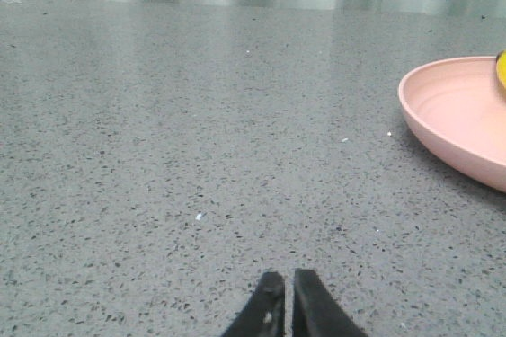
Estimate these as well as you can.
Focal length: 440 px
gripper advance to level with the plate = 223 millimetres
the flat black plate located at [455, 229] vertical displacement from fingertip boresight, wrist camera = No flat black plate in this image
